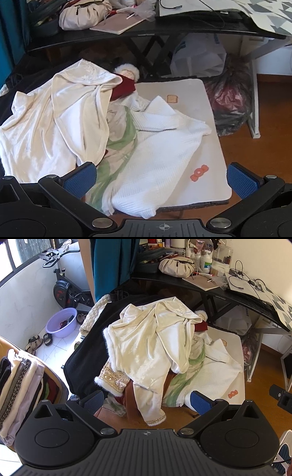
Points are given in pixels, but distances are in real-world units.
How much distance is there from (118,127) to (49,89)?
274 mm

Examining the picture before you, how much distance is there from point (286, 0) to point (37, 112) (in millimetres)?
1523

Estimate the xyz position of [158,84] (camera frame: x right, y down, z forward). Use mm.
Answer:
(49, -136, 819)

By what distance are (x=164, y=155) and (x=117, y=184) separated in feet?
0.53

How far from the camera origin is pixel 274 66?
4.673 ft

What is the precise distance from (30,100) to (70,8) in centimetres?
45.5

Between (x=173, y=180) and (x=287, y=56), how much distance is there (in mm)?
1515

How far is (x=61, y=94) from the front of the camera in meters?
0.63

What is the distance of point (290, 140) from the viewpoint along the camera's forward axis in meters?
1.15

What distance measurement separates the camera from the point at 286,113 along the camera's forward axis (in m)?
1.30

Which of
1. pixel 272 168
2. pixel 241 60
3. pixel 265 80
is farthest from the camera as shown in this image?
pixel 265 80

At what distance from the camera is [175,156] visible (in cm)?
58.5

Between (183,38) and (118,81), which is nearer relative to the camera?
(118,81)

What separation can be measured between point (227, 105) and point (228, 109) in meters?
0.02

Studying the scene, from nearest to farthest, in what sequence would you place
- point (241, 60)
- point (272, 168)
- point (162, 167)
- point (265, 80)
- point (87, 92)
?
point (162, 167) < point (87, 92) < point (272, 168) < point (241, 60) < point (265, 80)

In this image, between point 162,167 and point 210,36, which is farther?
point 210,36

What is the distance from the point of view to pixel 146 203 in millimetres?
487

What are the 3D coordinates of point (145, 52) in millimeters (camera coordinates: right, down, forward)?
(-8, -451, 1344)

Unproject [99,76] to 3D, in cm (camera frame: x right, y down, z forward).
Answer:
(-16.8, -14.8, 70.4)

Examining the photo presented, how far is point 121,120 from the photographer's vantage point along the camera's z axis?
0.62m

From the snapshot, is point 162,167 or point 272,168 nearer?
point 162,167

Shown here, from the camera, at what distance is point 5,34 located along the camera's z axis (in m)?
0.65

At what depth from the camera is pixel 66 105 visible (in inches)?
24.15
